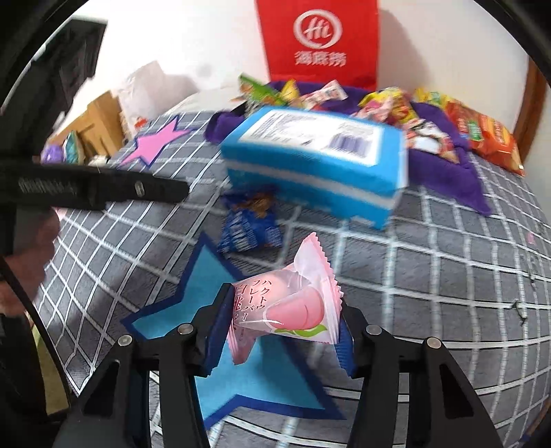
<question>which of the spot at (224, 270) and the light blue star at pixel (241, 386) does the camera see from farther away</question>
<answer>The spot at (224, 270).</answer>
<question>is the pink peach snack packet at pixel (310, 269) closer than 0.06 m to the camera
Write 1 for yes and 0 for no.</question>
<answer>0</answer>
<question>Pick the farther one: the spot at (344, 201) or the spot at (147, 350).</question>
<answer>The spot at (344, 201).</answer>
